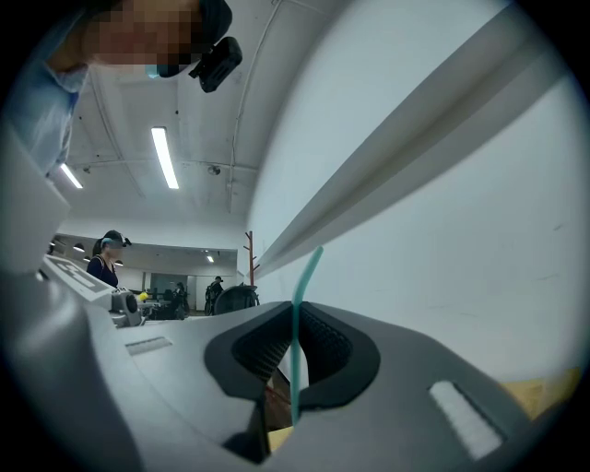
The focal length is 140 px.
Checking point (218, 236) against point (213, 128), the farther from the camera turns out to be point (218, 236).
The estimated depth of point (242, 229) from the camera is 3.32m.
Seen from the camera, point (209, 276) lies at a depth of 5.32m.
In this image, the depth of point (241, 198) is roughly 2.88m.
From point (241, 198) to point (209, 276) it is 4.39m.
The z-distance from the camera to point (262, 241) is 1.40m.
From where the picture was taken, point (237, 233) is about 3.23m away.
